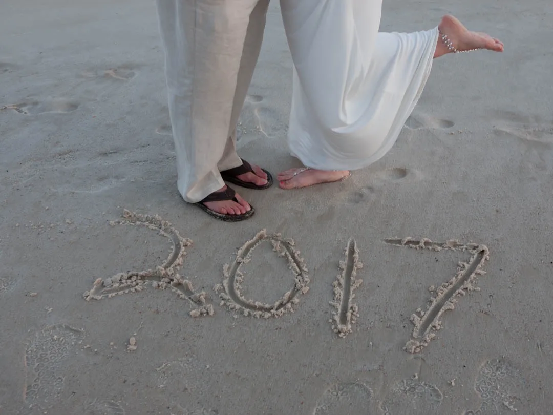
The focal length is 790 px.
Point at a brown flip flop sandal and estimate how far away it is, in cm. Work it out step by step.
Position in the image: (221, 198)
Edge pixels: (193, 203), (252, 214)
Apparent size = √((252 - 193)² + (214 - 203)²) = 60 px
Physical size ≈ 19.0 cm
Distance from the camera = focal length × physical size / apparent size = 790 × 19.0 / 60 = 250.2 cm
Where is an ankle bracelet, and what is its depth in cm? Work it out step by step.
Position in the image: (451, 44)
Edge pixels: (438, 32), (479, 49)
Apparent size = √((479 - 438)² + (49 - 32)²) = 44 px
Physical size ≈ 13.7 cm
Distance from the camera = focal length × physical size / apparent size = 790 × 13.7 / 44 = 246.0 cm
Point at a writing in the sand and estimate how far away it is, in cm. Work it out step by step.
Position in the image: (298, 274)
Edge pixels: (97, 279), (472, 290)
Apparent size = √((472 - 97)² + (290 - 279)²) = 375 px
Physical size ≈ 107.3 cm
Distance from the camera = focal length × physical size / apparent size = 790 × 107.3 / 375 = 226.0 cm
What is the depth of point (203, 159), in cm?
240.6
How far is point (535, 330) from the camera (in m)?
2.09
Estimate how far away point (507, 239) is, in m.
2.37
